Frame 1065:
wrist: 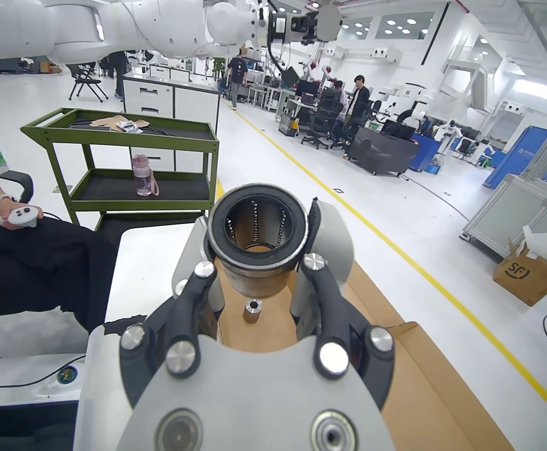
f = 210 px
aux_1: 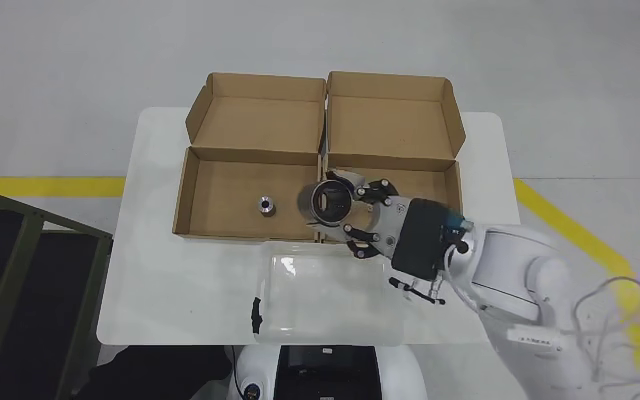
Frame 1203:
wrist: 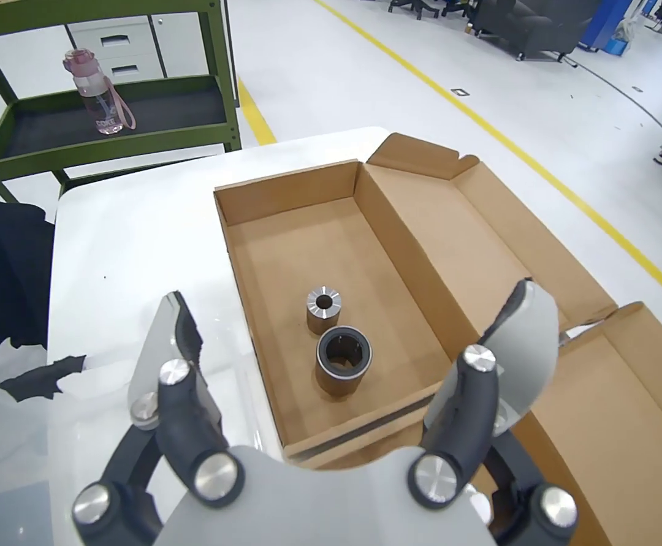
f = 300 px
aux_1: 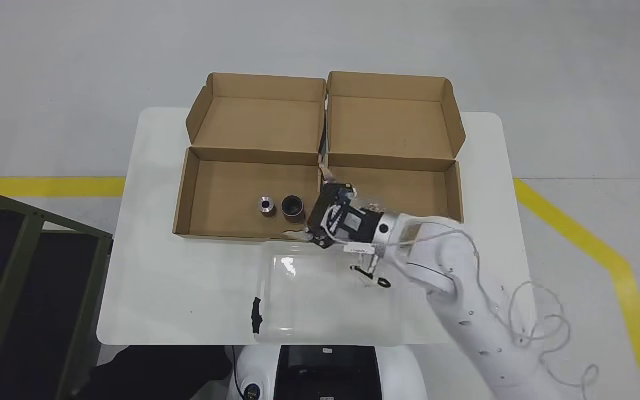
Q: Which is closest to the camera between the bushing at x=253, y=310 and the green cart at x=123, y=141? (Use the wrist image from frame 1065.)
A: The bushing.
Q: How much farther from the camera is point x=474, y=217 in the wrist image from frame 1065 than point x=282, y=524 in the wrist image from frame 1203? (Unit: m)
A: 1.87 metres.
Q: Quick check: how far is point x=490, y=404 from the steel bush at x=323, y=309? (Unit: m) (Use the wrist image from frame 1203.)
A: About 0.24 metres.
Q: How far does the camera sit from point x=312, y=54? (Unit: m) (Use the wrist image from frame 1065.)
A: About 5.61 metres.
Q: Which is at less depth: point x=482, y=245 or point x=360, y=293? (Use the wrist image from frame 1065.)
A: Point x=360, y=293.
